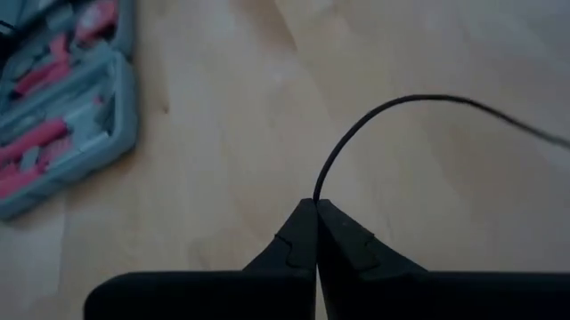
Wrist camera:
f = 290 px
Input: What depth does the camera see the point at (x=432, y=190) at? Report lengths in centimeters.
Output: About 16.1 cm
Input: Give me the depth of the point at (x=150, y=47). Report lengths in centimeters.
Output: About 32.1 cm
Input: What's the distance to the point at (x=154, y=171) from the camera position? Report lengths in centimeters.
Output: About 24.6 cm
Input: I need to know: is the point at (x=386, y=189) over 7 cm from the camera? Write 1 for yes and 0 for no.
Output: 1
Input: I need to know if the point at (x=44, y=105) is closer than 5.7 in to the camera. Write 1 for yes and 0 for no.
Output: 0
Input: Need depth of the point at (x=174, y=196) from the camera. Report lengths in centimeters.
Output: About 22.8 cm
